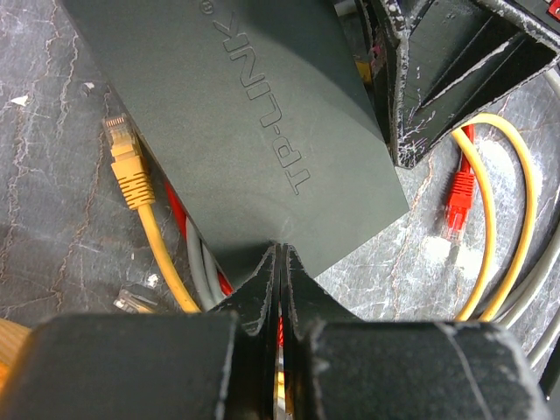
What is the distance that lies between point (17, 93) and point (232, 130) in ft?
0.326

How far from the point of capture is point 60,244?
160 millimetres

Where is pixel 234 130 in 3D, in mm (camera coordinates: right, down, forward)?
(-21, -33, 139)

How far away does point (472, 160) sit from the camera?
0.206 metres

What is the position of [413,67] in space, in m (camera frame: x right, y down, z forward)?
(0.050, -0.056, 0.133)

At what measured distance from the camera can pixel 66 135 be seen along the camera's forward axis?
156 millimetres

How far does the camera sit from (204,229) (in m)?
0.140

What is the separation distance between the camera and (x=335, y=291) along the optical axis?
202 mm

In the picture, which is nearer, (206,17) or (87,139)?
(206,17)

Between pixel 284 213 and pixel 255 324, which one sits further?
pixel 284 213

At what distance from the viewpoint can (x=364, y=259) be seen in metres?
0.205

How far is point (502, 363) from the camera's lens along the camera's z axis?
0.101ft

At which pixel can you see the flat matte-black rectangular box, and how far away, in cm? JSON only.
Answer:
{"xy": [262, 113], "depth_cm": 14.3}

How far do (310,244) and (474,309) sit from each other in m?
0.149

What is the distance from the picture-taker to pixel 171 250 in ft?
0.570

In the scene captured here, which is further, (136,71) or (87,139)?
(87,139)

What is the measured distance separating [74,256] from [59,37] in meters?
0.100

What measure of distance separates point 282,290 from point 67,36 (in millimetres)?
149
